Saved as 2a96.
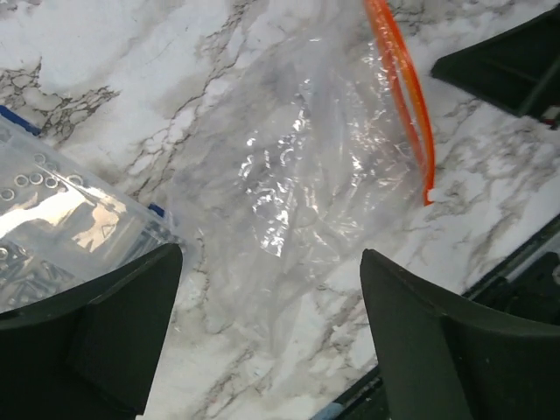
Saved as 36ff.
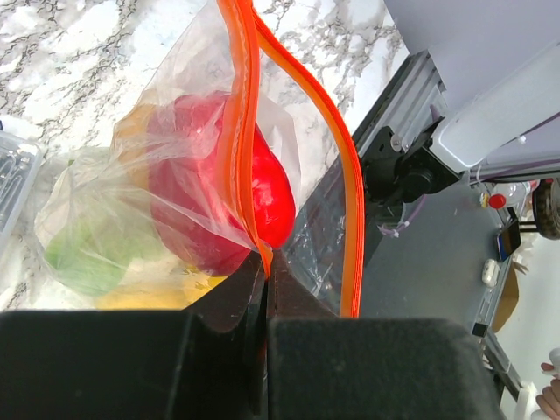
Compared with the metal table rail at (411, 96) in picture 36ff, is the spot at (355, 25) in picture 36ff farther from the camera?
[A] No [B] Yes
[A]

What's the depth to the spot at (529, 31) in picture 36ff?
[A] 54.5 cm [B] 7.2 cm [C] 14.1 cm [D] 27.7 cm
[A]

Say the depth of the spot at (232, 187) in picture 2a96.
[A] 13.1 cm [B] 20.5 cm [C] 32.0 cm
[C]

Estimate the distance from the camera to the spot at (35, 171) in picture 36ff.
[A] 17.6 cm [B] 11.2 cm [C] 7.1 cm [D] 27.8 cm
[D]

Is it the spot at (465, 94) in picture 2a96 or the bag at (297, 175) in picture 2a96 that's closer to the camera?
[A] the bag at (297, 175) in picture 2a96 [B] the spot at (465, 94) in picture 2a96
[A]

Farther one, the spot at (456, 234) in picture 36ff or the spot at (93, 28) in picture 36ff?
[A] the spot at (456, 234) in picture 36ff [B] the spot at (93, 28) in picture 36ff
[A]

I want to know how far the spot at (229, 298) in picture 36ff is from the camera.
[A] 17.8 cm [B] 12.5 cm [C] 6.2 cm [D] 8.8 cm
[D]

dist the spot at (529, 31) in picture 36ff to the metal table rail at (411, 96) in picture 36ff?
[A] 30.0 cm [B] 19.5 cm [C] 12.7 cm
[B]

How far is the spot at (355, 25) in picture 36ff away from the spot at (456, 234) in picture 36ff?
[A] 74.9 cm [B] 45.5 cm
[B]

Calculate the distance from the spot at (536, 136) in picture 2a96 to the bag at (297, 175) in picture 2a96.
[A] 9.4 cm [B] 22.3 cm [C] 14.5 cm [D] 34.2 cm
[D]

